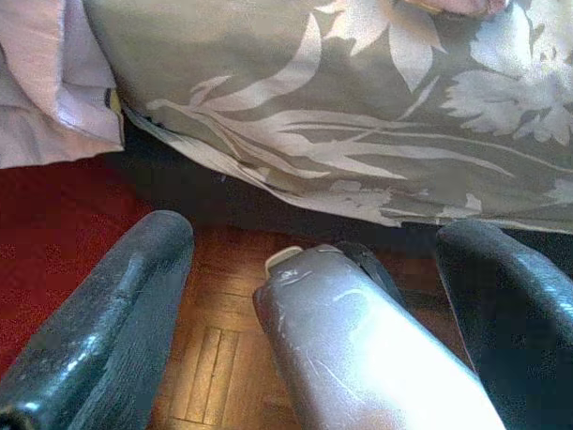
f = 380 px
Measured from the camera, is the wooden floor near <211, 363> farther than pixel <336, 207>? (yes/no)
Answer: Yes
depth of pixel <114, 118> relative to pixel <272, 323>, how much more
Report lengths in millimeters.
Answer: Around 92 mm
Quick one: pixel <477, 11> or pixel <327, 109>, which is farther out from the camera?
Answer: Pixel <327, 109>
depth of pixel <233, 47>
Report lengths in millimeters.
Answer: Around 221 mm
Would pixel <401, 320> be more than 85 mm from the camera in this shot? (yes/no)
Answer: Yes
